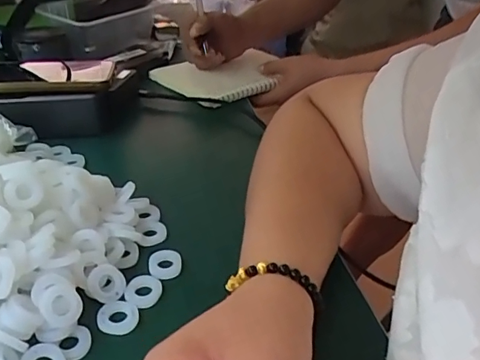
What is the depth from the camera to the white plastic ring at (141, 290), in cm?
33.9
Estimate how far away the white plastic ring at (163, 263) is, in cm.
36.3
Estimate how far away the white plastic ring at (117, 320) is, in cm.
32.0
